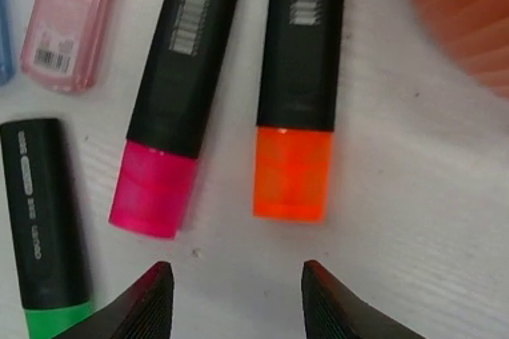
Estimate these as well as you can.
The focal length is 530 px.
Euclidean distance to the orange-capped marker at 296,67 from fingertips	0.071m.
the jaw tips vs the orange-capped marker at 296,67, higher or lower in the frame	Lower.
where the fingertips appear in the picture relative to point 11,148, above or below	Below.
